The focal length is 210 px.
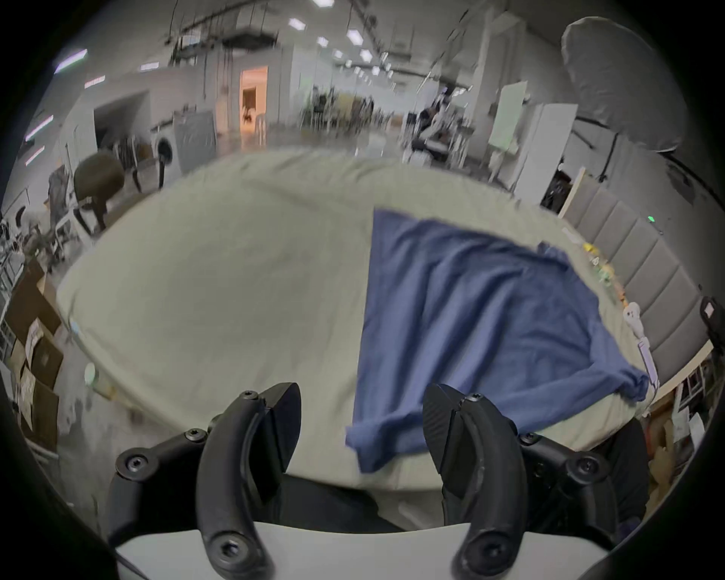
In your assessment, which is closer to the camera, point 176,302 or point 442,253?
point 176,302

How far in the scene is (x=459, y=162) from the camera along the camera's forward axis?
336.2 cm

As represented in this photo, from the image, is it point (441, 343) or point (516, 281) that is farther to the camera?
point (516, 281)

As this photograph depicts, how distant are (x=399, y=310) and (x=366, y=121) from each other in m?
6.89

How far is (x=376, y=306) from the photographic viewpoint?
0.899ft

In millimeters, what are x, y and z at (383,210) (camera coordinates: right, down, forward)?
(47, -178, 454)

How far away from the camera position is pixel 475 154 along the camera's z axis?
416.0cm

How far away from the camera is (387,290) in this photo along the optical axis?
29.3cm

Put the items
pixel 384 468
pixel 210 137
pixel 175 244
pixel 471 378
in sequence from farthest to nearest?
pixel 210 137, pixel 175 244, pixel 471 378, pixel 384 468

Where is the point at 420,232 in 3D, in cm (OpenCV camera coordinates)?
(11.4, -11.6, 40.7)

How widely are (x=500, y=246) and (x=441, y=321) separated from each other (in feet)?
1.00

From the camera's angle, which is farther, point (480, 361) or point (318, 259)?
point (318, 259)

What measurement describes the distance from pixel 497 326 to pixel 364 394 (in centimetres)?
21.6

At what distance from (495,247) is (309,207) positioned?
42.5 centimetres

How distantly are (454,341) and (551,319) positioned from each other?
0.25 m

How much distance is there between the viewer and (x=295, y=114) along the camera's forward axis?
476.7 cm

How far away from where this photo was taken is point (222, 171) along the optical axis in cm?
61.4

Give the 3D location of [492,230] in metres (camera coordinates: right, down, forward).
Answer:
(0.347, -0.162, 0.496)

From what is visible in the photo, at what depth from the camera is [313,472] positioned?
147 millimetres

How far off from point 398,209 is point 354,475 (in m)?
0.50

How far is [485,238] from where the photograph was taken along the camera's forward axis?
1.424 feet

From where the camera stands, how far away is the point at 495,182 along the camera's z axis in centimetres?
313.2

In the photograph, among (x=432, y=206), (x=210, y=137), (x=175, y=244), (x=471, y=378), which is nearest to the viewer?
(x=471, y=378)
